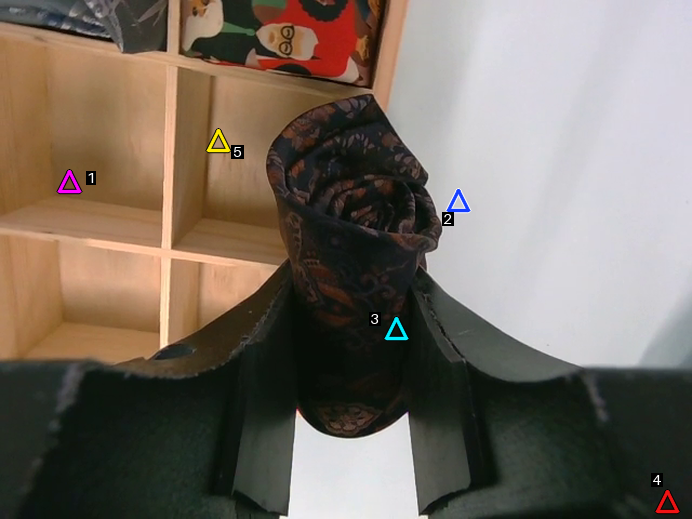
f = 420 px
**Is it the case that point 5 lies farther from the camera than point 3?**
Yes

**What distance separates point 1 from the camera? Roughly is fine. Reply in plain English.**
0.22 m.

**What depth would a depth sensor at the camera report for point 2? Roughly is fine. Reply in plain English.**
Maybe 0.25 m.

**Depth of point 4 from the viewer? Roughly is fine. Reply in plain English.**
0.03 m or so.

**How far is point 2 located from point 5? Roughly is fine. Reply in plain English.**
approx 0.14 m

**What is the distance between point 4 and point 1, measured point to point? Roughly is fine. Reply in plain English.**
About 0.25 m.

